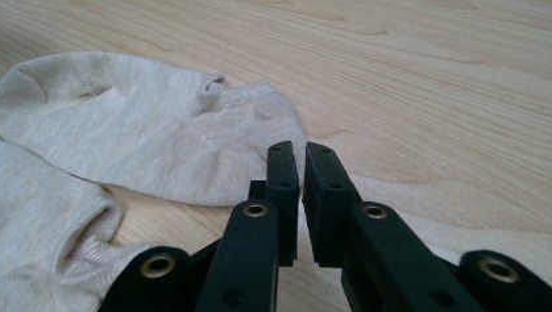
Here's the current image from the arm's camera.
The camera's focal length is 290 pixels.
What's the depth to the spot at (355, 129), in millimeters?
approx. 153 millimeters
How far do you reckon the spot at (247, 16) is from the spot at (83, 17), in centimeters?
approx. 13.3 centimeters
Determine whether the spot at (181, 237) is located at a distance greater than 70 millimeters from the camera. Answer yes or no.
yes
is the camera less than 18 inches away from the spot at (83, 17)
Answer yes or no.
yes
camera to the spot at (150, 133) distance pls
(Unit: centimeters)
approx. 14.6 centimeters
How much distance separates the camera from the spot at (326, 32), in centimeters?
approx. 20.3 centimeters
